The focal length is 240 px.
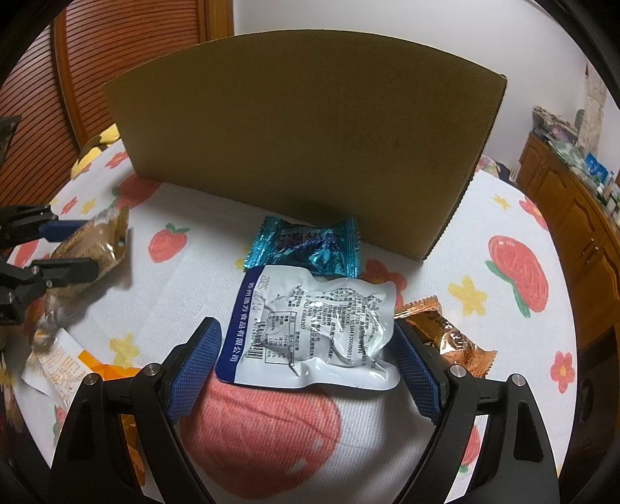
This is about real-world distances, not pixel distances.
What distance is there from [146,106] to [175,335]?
0.169 metres

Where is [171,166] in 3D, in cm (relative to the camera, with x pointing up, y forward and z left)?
(8.0, 17.9, 11.8)

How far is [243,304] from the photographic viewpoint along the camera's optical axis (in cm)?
12.3

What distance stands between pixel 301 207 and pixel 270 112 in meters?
0.066

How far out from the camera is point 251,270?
0.443ft

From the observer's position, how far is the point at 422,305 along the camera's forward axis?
0.397 ft

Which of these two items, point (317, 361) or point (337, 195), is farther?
point (337, 195)

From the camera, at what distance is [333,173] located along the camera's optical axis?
0.123 m

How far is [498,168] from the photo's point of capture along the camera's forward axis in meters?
0.837

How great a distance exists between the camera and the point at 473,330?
0.114 meters

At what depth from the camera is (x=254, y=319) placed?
11.5 cm

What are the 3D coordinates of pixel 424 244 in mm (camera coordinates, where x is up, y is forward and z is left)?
(8, 132, -73)

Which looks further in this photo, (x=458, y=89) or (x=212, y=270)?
(x=212, y=270)

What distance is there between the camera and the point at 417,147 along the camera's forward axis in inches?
3.54

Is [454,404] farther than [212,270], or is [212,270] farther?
[212,270]

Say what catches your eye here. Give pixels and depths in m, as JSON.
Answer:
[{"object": "teal foil candy wrapper", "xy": [306, 248], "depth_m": 0.136}, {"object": "blue strip", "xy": [241, 325], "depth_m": 0.116}, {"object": "copper-coloured foil sachet", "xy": [450, 337], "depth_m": 0.095}]

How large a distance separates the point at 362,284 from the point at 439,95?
9.5 cm

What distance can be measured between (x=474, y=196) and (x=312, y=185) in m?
0.180
